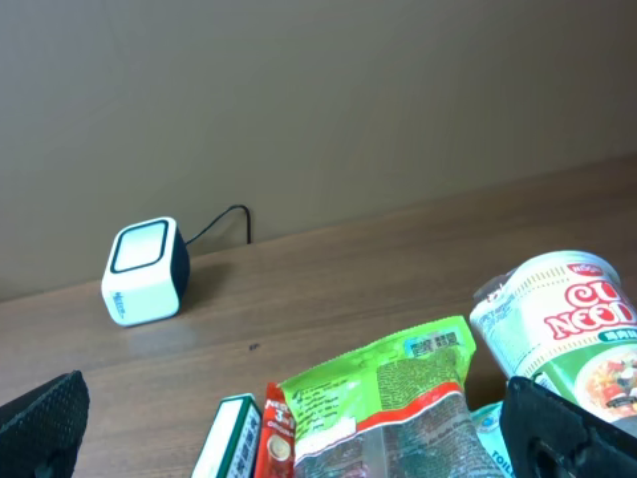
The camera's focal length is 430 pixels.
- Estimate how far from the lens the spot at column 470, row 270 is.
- Looks like 453 mm.
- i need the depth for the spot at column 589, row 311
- Maybe 252 mm.
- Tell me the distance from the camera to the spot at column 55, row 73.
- I'd estimate 542 mm.
